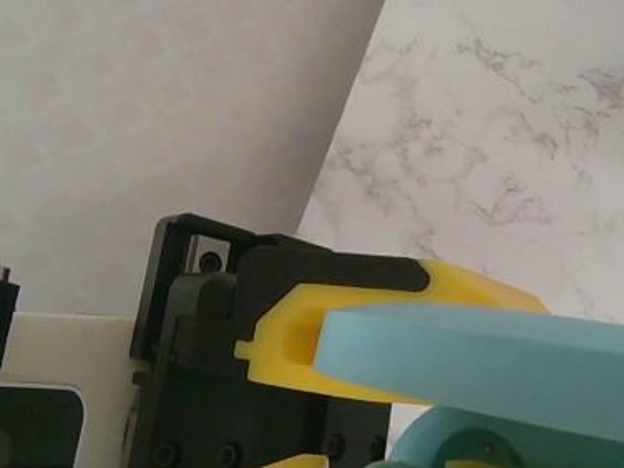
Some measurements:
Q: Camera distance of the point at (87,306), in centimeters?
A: 69.3 cm from the camera.
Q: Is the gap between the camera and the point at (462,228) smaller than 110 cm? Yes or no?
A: yes
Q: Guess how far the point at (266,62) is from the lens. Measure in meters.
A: 0.693 m from the camera.
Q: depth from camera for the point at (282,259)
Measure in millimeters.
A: Around 125 mm.
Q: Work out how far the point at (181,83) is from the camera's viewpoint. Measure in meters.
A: 0.661 m from the camera.
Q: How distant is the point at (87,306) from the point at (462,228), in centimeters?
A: About 40.5 cm.
